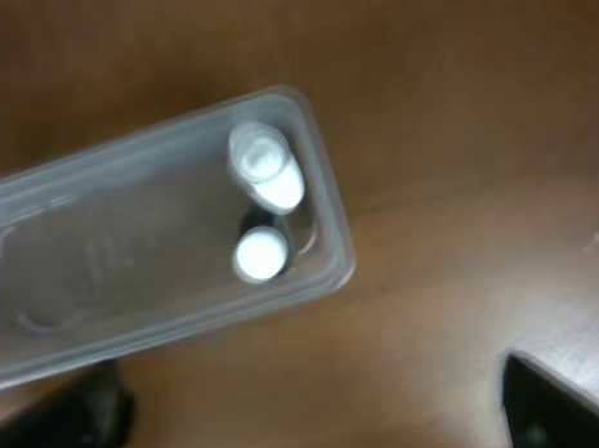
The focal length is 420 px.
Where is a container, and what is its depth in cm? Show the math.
Pixel: (59, 269)
Opposite edges: (78, 154), (137, 350)
Span in the image = √((137 − 78)² + (350 − 154)²) = 205 px
Actual span ≈ 18.3 cm
Depth = focal length × actual span ÷ span in the image = 420 × 18.3 ÷ 205 = 37.5 cm
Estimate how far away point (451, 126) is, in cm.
35.2
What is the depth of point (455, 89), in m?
0.350
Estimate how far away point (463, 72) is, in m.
0.348
